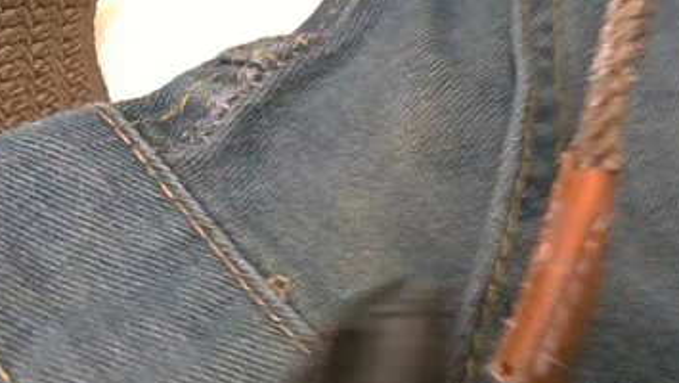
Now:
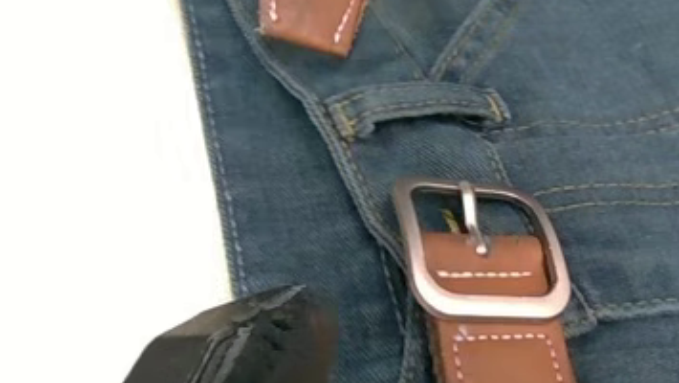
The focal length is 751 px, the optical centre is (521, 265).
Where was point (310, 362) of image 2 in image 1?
on the gripper
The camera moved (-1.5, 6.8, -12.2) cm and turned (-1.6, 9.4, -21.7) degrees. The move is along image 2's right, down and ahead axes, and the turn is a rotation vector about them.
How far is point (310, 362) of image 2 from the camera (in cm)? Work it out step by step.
Match in image 1: it moves with the camera, so can't triangulate
Depth by eye ≈ 8.8 cm
